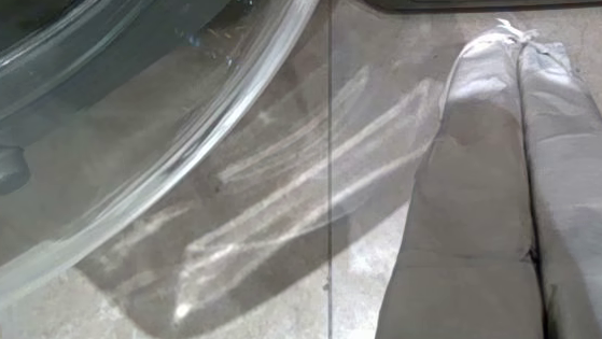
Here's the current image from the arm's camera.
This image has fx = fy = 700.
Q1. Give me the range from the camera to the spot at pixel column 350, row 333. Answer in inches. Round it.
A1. 26 inches

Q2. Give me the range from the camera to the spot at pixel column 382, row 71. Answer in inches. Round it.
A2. 28 inches

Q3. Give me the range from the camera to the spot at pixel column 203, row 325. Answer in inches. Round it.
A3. 27 inches

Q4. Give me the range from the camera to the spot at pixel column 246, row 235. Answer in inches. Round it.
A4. 28 inches

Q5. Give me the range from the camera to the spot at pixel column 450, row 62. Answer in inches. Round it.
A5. 28 inches

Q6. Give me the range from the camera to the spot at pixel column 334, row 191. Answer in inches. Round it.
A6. 27 inches

